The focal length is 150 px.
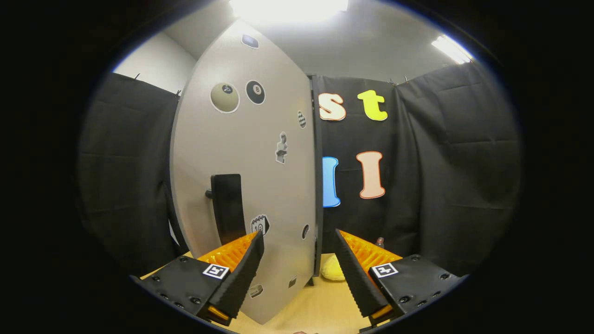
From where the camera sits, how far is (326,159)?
0.80m

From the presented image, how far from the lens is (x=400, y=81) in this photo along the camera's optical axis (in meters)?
0.72

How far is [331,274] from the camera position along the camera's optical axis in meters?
0.50

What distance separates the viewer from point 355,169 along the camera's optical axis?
31.22 inches

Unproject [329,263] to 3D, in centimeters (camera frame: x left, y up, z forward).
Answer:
(-13.3, -47.1, 56.4)

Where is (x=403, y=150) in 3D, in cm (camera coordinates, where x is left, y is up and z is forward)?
(-60.8, 15.6, 74.0)

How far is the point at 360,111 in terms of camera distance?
2.588 feet

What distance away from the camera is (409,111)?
0.71 meters

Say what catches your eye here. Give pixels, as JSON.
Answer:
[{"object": "shoe cabinet door", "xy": [250, 176]}, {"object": "wooden floor", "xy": [315, 306]}]

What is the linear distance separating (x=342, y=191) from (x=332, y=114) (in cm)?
49.8

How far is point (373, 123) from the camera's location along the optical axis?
780mm

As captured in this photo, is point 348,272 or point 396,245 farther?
point 396,245

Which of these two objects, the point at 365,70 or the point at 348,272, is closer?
the point at 348,272

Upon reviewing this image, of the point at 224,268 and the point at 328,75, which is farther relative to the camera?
the point at 328,75

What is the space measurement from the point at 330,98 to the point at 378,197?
72.6cm

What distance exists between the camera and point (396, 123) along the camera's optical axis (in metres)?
0.76

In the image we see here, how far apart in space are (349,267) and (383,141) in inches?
34.01

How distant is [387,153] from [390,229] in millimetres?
519
